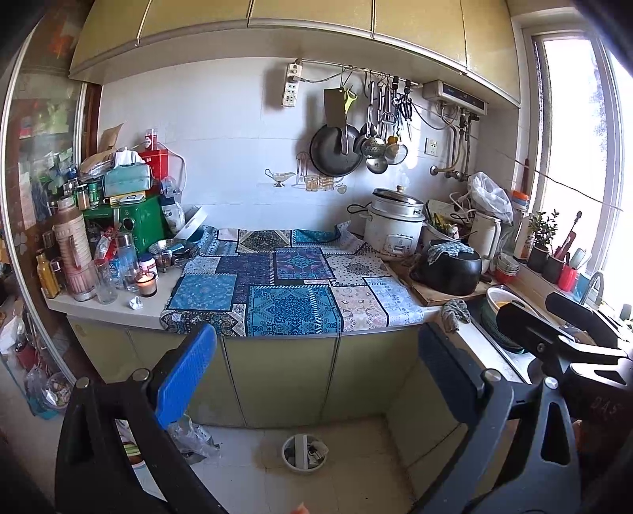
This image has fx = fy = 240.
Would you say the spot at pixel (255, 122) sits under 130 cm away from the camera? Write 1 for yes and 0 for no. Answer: 1
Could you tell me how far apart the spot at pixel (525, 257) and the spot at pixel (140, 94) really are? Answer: around 195.4 cm
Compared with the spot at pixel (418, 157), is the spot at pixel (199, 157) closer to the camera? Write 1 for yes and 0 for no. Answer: 1
